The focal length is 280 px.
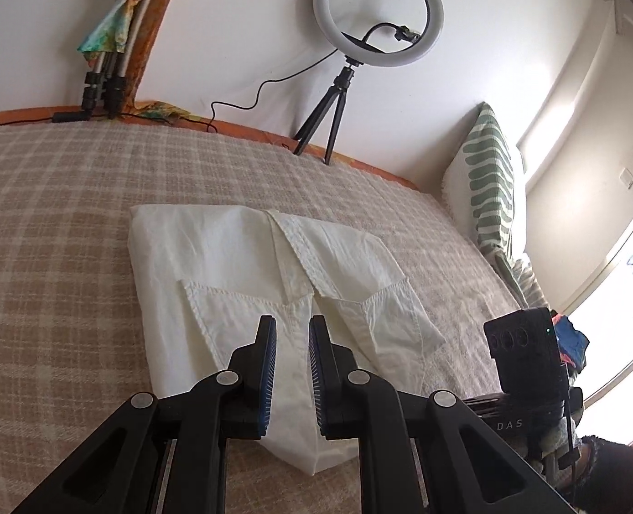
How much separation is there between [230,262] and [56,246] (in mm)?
157

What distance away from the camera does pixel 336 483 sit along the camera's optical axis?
0.147 meters

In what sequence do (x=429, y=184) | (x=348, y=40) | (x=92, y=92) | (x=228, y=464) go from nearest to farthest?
(x=228, y=464) < (x=92, y=92) < (x=348, y=40) < (x=429, y=184)

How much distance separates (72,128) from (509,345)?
1.951 ft

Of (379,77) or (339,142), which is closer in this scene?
(379,77)

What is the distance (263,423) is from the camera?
0.208 feet

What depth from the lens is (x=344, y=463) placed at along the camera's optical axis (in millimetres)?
161

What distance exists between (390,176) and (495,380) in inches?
24.61

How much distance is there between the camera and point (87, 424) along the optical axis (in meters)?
0.098

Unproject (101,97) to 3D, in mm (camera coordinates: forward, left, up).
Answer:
(286, 334, 252)

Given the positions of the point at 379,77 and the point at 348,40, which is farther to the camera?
the point at 379,77

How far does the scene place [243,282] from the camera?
187mm

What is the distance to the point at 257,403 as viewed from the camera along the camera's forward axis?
6.7 centimetres

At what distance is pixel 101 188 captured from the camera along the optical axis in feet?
0.725

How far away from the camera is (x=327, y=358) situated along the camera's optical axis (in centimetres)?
8.7

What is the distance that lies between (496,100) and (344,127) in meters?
0.659

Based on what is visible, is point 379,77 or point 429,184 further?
point 429,184

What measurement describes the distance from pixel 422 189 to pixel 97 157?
97.4 centimetres

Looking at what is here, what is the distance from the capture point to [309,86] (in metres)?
0.502

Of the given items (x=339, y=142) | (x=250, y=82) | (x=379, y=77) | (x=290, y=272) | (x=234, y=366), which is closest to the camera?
(x=234, y=366)

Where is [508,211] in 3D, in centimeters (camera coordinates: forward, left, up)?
(85.0, -71.6, 16.0)

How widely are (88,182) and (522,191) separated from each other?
1409 millimetres

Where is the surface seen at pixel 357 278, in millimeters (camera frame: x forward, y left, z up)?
(259, -38, -20)
